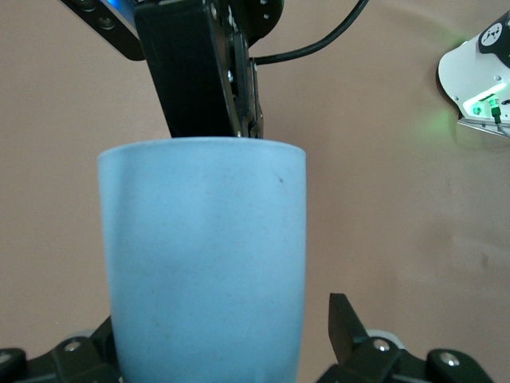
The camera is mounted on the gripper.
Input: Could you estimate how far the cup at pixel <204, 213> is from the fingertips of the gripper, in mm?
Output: Something like 94 millimeters.
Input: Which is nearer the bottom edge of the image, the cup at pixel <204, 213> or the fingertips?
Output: The fingertips are closer to the bottom edge than the cup at pixel <204, 213>.
